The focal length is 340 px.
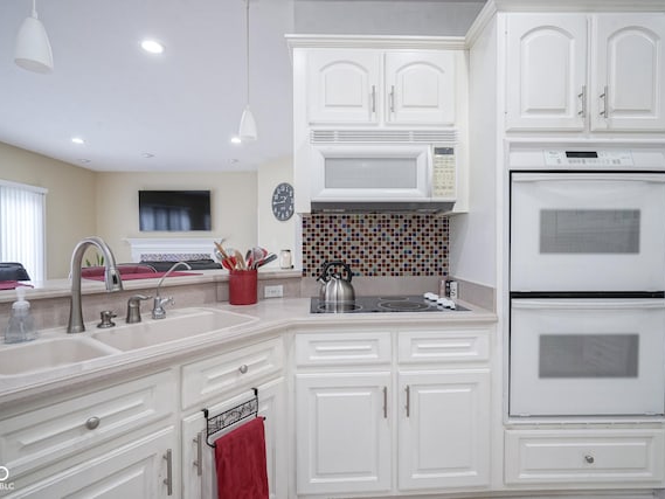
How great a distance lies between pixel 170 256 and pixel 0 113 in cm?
346

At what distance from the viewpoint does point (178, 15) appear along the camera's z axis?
84.4 inches

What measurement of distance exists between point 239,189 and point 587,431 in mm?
6420

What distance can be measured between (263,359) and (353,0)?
2.18 metres

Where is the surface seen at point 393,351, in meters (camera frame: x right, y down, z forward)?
(0.28, 0.46, 1.55)

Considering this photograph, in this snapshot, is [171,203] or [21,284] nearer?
[21,284]

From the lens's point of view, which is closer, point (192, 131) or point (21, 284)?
point (21, 284)

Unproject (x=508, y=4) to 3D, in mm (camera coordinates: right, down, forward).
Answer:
(790, -1098, 1514)

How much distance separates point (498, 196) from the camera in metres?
1.53

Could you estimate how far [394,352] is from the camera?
1.55 m

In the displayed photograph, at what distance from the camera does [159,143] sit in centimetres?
489

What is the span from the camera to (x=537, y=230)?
1534mm

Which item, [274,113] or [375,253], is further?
[274,113]

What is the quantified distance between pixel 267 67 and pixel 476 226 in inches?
83.7

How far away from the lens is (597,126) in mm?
1530

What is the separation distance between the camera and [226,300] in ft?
6.41

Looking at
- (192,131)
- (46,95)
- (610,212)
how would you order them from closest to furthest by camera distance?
(610,212), (46,95), (192,131)

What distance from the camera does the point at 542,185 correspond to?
1526mm

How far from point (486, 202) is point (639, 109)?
77 cm

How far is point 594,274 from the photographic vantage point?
153 cm

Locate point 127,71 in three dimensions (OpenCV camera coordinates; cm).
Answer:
(-171, -149, 285)

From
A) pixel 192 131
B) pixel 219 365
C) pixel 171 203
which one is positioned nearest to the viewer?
pixel 219 365

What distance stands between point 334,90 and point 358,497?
6.56ft
